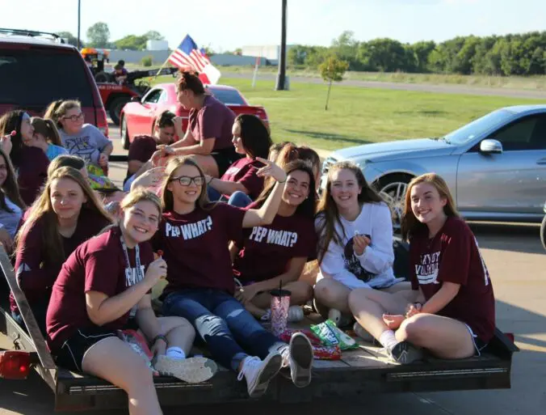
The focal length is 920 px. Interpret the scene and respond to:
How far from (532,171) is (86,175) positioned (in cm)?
685

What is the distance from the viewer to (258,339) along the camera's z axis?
17.1 ft

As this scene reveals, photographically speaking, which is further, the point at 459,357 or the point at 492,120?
the point at 492,120

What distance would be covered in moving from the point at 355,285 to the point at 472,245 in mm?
981

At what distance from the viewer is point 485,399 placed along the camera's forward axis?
19.4 feet

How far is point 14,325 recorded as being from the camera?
17.4 ft

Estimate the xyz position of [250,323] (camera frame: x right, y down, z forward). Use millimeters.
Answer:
(-131, 680, 5398)

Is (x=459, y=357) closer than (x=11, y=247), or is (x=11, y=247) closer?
(x=459, y=357)

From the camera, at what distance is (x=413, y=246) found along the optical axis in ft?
19.0

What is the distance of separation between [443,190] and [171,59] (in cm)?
1876

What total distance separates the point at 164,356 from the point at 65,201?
116 centimetres

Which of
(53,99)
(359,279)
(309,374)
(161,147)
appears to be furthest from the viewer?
(53,99)

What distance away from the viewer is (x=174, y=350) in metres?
5.02

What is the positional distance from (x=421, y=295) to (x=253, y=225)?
1.20m

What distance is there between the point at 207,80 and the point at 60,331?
61.9ft

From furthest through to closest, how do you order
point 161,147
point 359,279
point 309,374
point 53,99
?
point 53,99 → point 161,147 → point 359,279 → point 309,374

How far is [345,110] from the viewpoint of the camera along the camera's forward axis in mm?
34969

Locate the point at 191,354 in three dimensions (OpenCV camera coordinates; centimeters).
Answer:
(-47, 85, 527)

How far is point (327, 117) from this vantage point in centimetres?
3100

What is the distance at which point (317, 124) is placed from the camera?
28.3 meters

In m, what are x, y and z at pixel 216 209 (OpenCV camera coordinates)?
(-0.37, 0.01, 5.95)

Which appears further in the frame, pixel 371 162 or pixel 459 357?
pixel 371 162

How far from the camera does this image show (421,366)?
5105 mm
